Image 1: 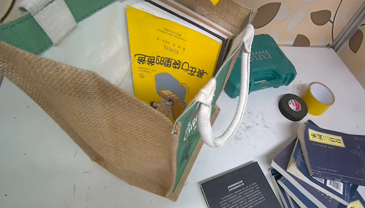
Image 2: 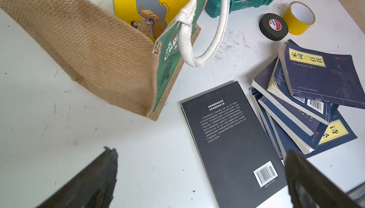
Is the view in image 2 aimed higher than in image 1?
no
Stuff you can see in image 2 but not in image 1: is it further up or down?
down
